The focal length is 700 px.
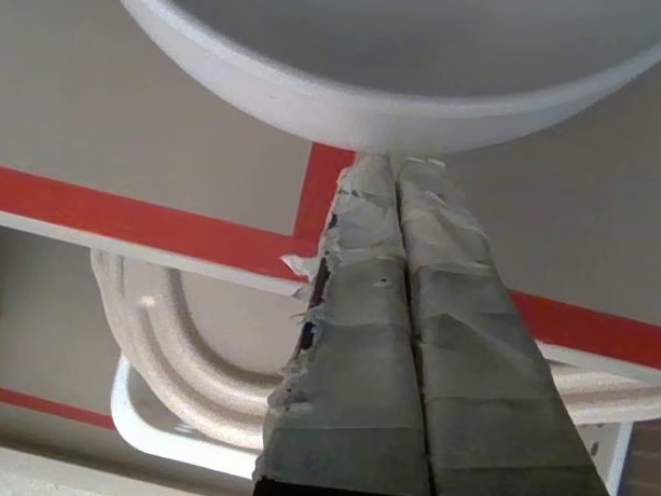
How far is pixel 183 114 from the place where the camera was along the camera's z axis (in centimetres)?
15.4

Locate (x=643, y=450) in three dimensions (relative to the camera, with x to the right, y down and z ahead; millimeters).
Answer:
(208, 134, 464)

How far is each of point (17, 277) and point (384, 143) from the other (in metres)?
0.509

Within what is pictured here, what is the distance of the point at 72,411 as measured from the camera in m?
0.539

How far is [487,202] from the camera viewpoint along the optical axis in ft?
0.516

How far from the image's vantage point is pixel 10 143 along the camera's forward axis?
0.148 meters

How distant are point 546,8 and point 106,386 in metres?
0.491

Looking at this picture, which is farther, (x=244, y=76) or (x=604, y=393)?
(x=604, y=393)

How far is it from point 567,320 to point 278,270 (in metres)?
0.064

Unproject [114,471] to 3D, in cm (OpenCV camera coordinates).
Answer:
(-15.2, 15.8, 49.9)

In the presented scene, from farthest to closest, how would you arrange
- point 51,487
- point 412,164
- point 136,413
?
point 51,487, point 136,413, point 412,164

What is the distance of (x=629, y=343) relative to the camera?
0.503 ft

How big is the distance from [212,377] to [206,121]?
0.362 ft

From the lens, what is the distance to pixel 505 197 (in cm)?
15.7

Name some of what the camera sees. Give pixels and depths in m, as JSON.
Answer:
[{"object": "white perforated basket", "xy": [152, 421], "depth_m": 0.345}]

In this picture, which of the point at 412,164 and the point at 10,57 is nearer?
the point at 412,164

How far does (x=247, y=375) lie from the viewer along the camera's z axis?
0.239 m

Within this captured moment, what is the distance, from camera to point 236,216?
0.150 meters
